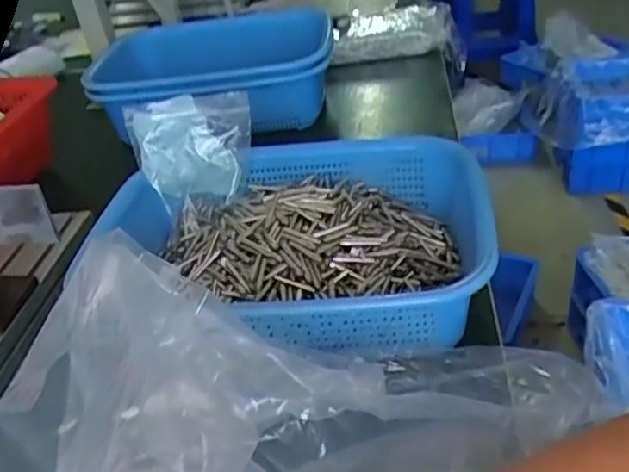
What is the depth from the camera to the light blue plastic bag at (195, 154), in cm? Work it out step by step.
Opposite edges: (124, 123), (251, 123)
Actual span across the line of sight ≈ 10.6 cm
Apparent span = 251 − 124 = 127 px
Focal length ≈ 630 px
Distance = focal length × actual span / apparent span = 630 × 10.6 / 127 = 52.6 cm
